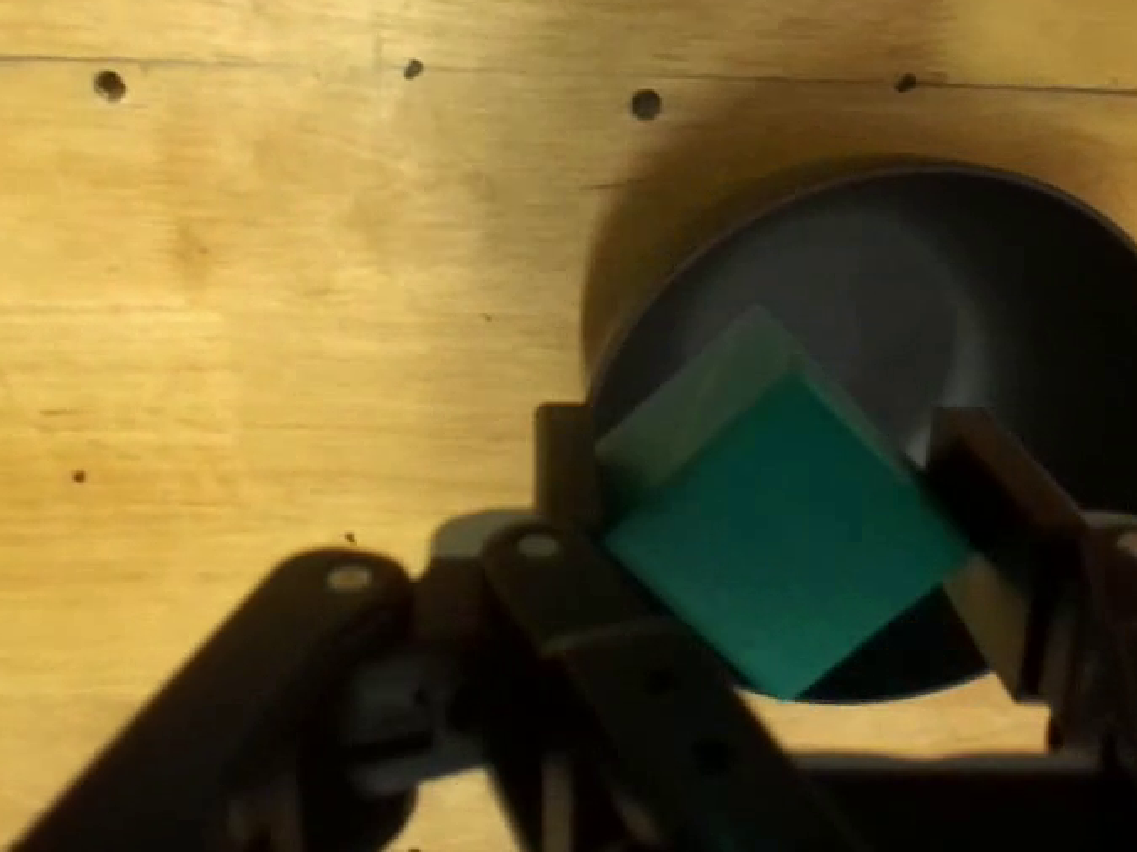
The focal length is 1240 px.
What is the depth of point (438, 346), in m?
0.399
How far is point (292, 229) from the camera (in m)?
0.383
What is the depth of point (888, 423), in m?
0.402
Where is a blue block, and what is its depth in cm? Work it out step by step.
Pixel: (792, 534)
Endpoints: (654, 392), (875, 637)
Apparent span = √((875 − 654)² + (637 − 392)²) = 330 px
Physical span ≈ 4.1 cm
Depth = focal length × physical span / apparent span = 1240 × 4.1 / 330 = 15.4 cm
